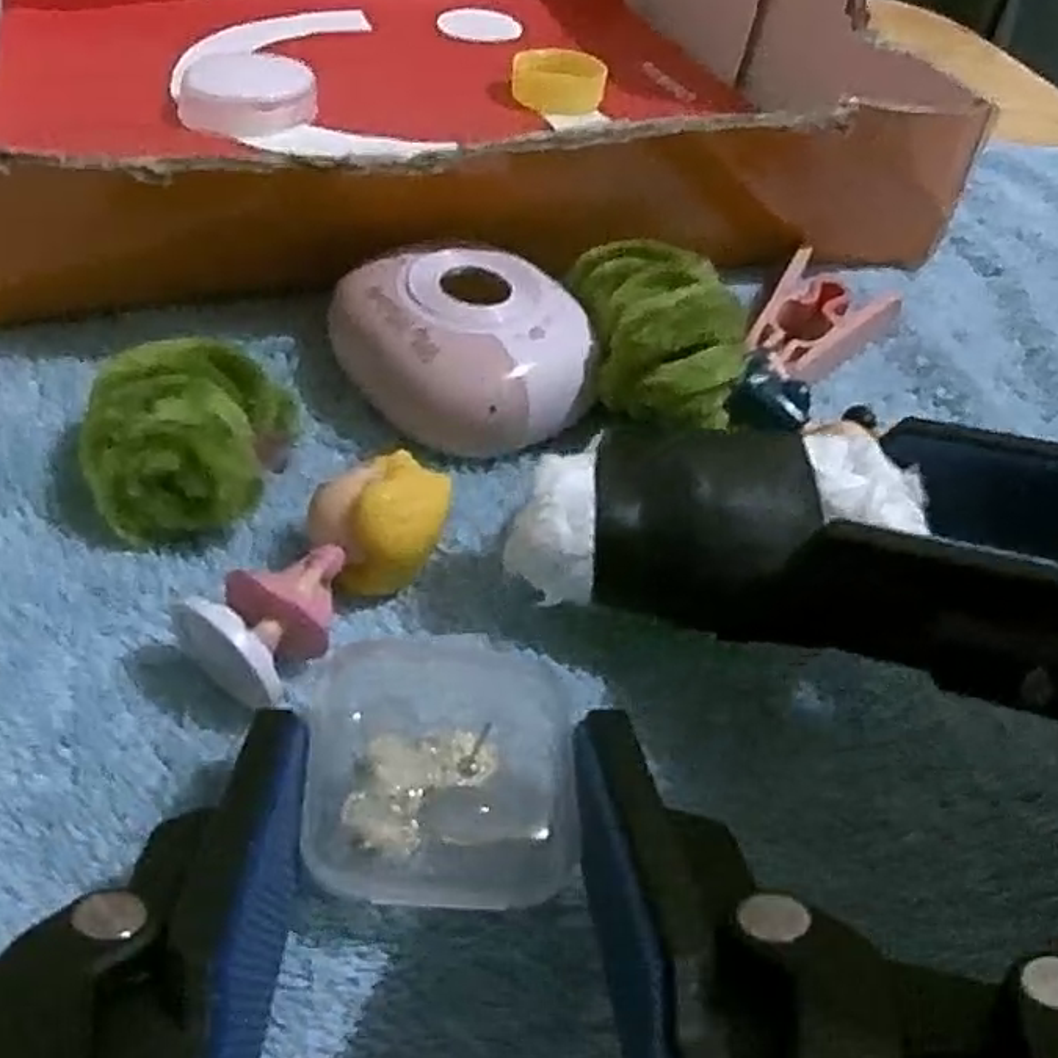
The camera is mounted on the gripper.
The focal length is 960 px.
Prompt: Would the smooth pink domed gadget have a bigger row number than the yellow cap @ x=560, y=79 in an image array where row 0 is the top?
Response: yes

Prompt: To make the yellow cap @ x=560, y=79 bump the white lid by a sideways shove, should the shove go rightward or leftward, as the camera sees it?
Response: leftward

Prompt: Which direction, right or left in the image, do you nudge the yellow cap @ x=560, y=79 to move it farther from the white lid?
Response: right

